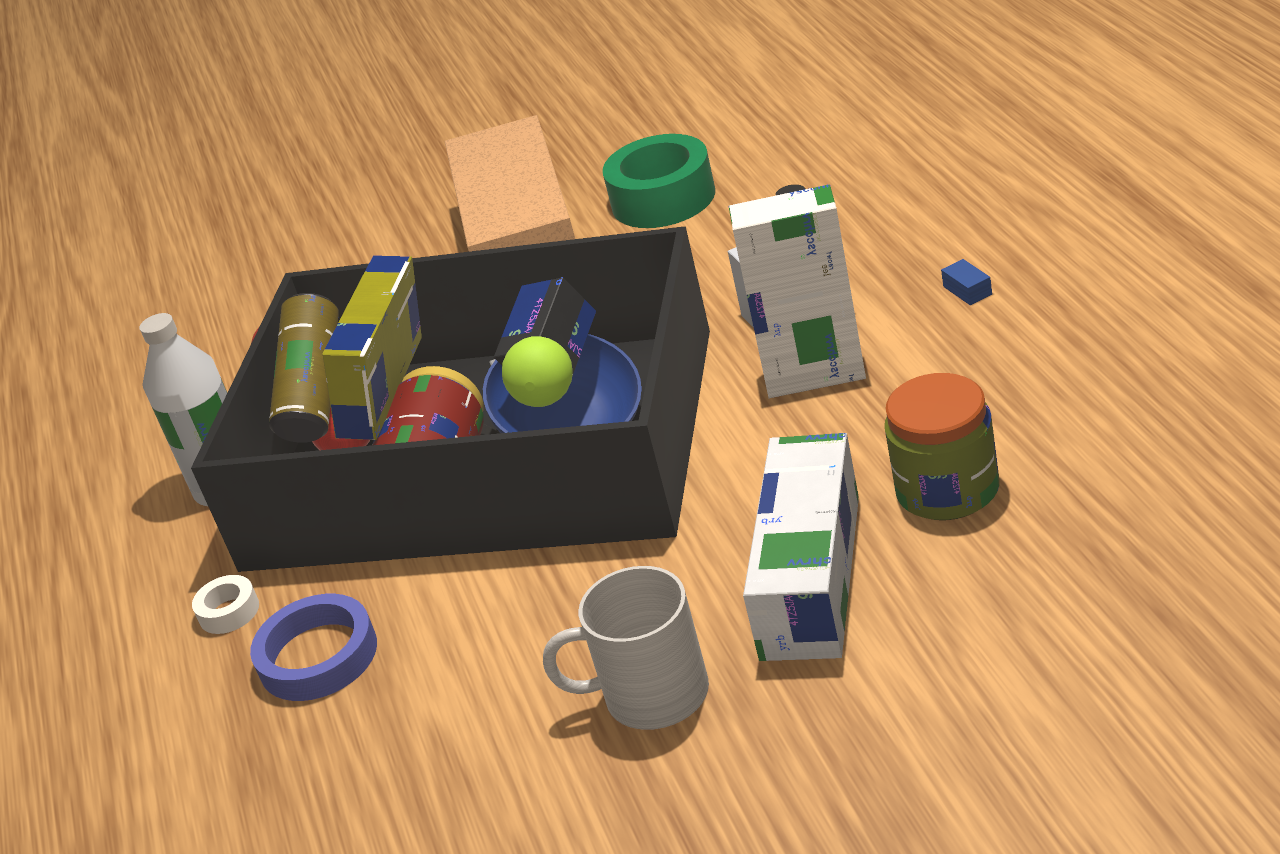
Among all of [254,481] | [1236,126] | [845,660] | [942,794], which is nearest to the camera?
[942,794]

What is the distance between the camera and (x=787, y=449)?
153.4 cm

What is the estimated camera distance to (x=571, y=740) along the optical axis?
4.672 ft

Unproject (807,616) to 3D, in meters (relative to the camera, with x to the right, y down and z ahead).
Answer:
(0.125, 0.142, 1.410)

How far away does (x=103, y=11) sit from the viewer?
9.318 feet

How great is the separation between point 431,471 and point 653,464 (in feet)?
0.62

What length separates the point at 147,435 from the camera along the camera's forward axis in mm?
1884

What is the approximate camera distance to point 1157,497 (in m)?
1.50

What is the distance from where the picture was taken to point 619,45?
2367 millimetres

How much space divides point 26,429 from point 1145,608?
1.15 m

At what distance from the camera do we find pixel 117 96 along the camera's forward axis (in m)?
2.57

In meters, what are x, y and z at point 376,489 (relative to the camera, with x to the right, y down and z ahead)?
(-0.223, 0.053, 1.595)

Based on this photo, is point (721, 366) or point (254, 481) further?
point (721, 366)

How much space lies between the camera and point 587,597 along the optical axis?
1409mm

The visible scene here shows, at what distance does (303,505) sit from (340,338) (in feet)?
0.48

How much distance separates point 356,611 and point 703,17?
1104 mm

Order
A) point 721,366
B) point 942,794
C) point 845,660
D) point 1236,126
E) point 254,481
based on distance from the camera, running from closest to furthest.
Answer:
point 942,794
point 845,660
point 254,481
point 721,366
point 1236,126

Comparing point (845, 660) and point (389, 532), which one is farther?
point (389, 532)

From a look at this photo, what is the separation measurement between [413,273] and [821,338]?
38.0 centimetres

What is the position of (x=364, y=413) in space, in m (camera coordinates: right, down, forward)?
(-0.236, -0.012, 1.617)

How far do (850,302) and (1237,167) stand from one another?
1.541ft

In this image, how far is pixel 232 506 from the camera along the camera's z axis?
162.7cm
